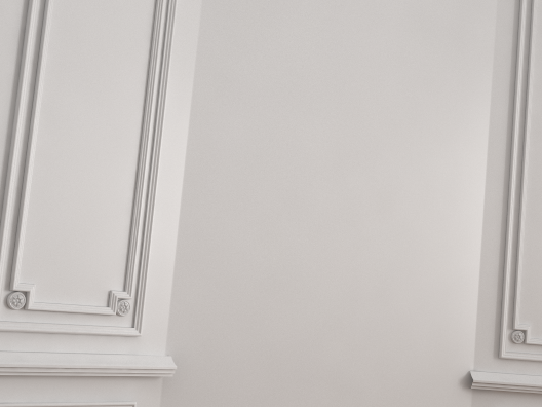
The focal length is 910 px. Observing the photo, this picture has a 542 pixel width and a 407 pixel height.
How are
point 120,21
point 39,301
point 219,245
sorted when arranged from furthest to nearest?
point 219,245 > point 120,21 > point 39,301

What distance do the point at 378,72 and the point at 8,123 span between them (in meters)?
1.65

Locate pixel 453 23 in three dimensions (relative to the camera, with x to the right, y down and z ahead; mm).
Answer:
(844, -835, 4162)

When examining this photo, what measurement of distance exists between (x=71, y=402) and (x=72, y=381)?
7cm

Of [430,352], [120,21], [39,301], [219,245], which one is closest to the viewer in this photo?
[39,301]

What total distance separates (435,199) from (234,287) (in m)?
1.05

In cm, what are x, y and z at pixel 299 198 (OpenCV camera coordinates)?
(12, -2, 377)

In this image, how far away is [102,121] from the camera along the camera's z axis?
332 cm

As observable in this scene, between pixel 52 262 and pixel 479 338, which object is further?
pixel 479 338

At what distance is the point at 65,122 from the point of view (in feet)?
10.6

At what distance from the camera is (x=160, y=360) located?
11.3ft

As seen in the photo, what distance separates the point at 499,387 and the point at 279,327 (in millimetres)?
1121

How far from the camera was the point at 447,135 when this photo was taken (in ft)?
13.5

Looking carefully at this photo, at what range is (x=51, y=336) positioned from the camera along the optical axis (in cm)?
318

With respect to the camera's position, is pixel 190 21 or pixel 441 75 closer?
pixel 190 21

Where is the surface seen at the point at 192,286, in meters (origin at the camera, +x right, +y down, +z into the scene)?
(-0.30, 0.32, 3.55)

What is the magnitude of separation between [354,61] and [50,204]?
1.48 m

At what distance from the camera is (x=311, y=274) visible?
377 cm

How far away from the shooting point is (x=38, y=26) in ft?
10.4

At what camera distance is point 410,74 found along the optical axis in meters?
4.04

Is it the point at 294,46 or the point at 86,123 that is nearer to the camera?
the point at 86,123

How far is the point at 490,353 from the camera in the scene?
13.5 feet

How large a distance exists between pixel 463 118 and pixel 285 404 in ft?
5.03
